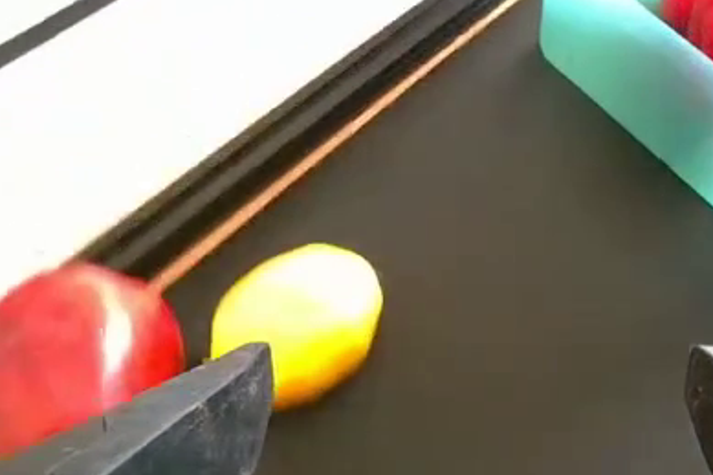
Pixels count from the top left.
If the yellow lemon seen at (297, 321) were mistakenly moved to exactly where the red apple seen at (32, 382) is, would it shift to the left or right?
left

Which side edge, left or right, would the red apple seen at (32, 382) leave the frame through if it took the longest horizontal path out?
right

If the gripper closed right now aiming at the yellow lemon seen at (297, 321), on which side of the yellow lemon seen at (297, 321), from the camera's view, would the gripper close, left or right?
right

